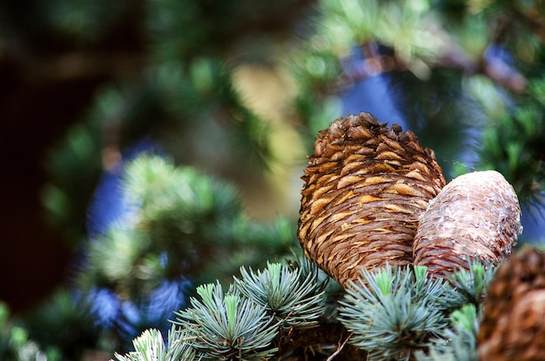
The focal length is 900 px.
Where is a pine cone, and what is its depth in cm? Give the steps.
Pixel: (364, 195)
Opposite edges: (334, 278), (393, 125)
Apparent size = √((393 − 334)² + (278 − 125)²) = 164 px
Real size ≈ 8.0 cm
Distance = focal length × real size ÷ apparent size = 900 × 8.0 ÷ 164 = 43.9 cm
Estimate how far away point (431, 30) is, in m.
0.646
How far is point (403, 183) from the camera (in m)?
0.437
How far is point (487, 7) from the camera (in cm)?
62.3
